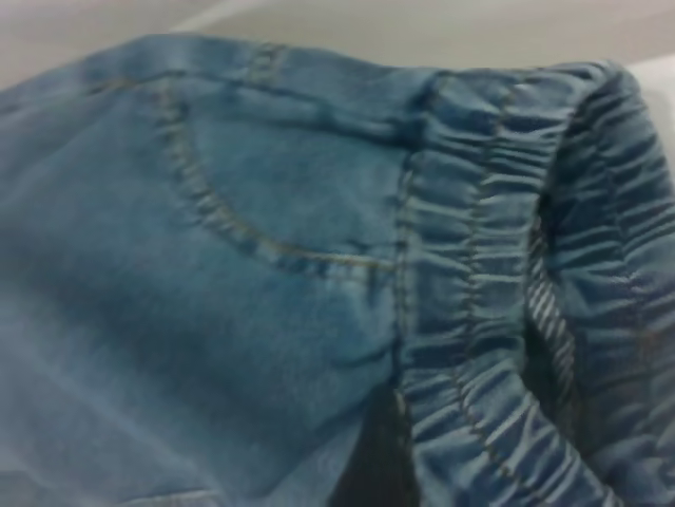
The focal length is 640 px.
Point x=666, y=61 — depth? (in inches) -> 9.6 inches
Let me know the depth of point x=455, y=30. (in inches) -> 12.1 inches
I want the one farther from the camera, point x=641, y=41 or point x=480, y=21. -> point x=480, y=21
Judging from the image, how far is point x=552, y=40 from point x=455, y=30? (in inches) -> 1.9 inches
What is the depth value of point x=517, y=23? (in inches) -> 11.4 inches
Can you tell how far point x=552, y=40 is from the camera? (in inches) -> 10.9 inches
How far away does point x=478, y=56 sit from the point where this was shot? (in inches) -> 11.8 inches
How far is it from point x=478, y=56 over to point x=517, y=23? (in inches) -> 0.8 inches
